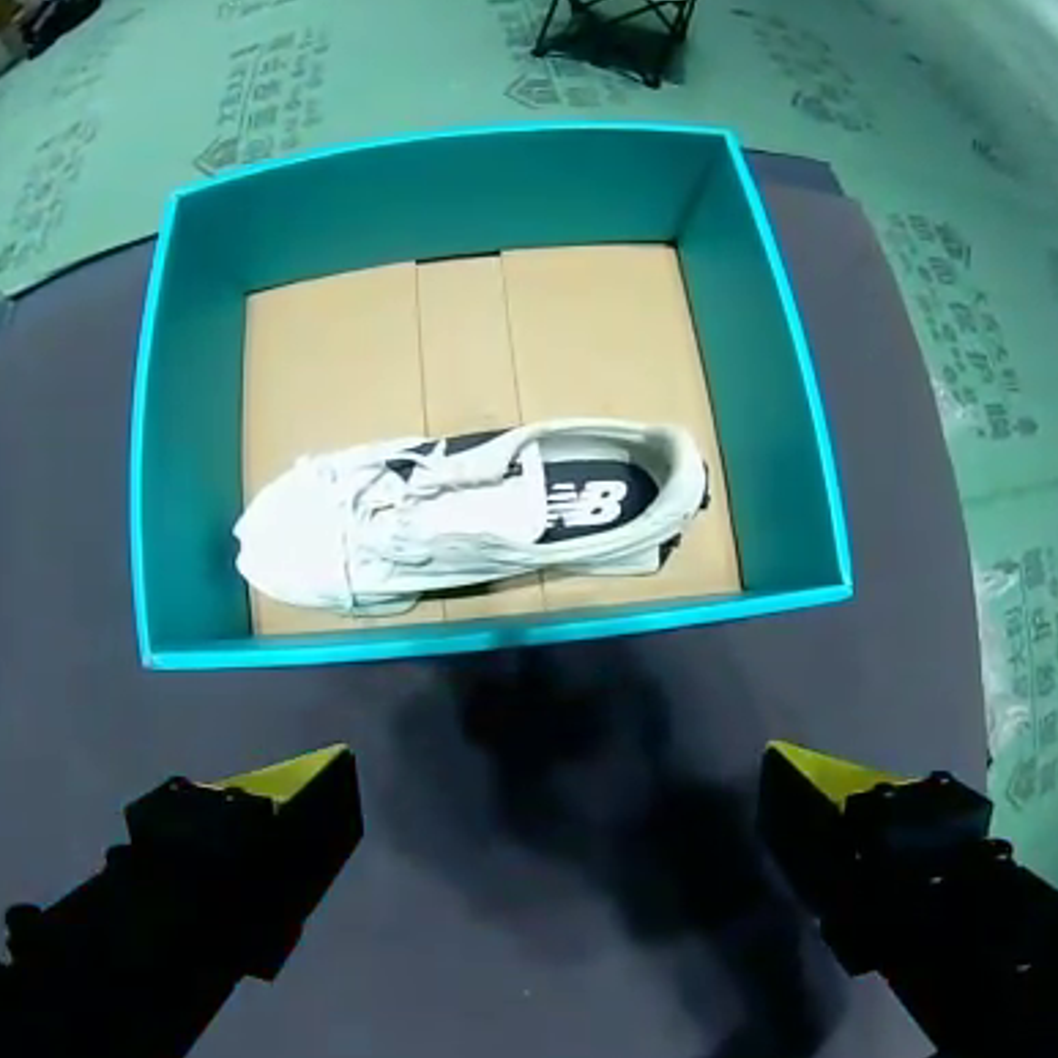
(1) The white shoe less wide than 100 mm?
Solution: yes
